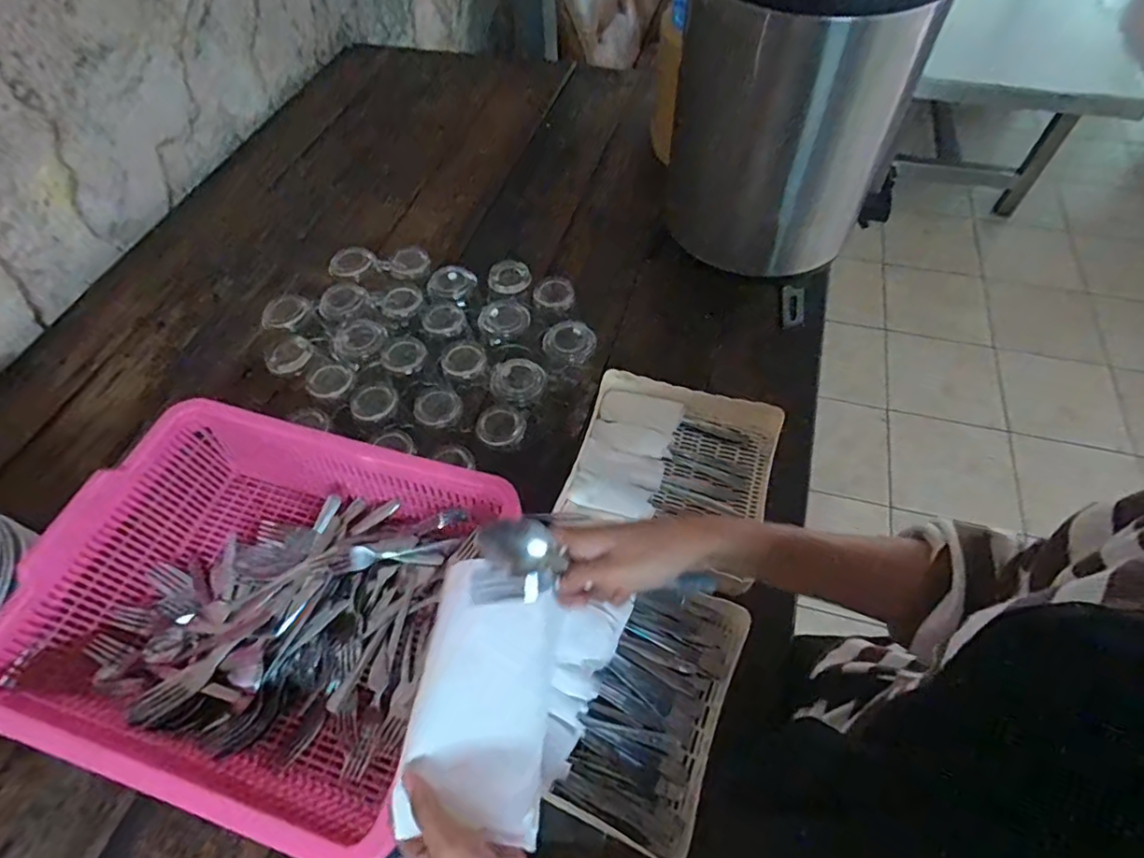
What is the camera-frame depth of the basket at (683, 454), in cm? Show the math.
Opposite edges: (580, 445), (778, 444)
Real size across the line of sight ≈ 22.3 cm
Size in the image = √((778 - 580)² + (445 - 444)²) = 198 px
Focal length ≈ 570 px
Depth = focal length × real size / size in the image = 570 × 22.3 / 198 = 64.2 cm
